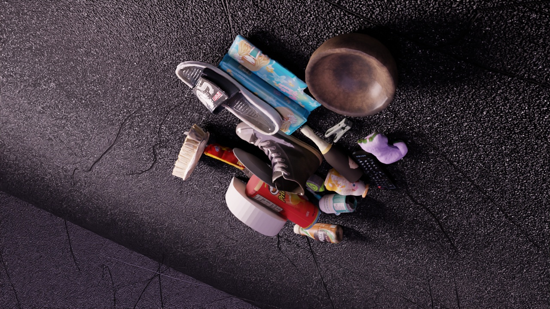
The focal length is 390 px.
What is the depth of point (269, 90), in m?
0.835
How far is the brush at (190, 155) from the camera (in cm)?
116.3
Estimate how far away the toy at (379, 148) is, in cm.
86.7
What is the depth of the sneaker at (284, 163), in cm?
99.0
